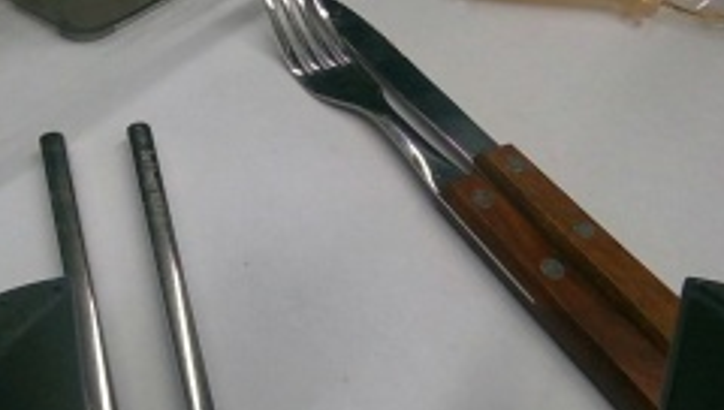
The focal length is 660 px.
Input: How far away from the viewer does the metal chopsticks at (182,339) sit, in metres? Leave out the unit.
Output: 0.144
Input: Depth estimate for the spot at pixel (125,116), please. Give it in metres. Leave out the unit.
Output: 0.195
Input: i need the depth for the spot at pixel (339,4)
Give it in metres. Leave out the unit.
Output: 0.249
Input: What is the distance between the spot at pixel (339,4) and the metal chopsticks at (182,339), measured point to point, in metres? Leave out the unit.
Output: 0.151
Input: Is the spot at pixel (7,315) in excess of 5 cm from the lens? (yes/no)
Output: yes
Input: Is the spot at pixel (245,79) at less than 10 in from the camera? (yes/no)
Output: yes
